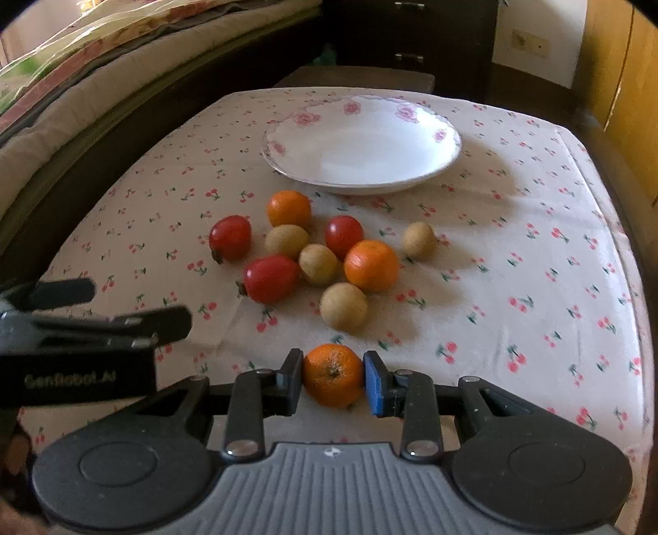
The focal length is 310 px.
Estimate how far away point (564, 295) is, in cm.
18.2
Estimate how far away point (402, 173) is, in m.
0.260
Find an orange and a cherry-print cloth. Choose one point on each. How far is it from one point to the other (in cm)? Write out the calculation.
Orange: pixel (333, 375), depth ≈ 13.1 cm
Cherry-print cloth: pixel (513, 255), depth ≈ 20.7 cm
Gap in the image plane ≈ 15.4 cm
Depth gap = 20.7 - 13.1 = 7.6 cm
Distance = sqrt(gap in the image plane^2 + depth gap^2) = sqrt(15.4^2 + 7.6^2) = 17.2 cm
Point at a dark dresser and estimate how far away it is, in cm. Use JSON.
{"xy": [411, 37], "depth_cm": 73.7}
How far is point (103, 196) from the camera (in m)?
0.303
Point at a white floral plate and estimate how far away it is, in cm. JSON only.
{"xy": [362, 144], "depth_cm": 29.5}
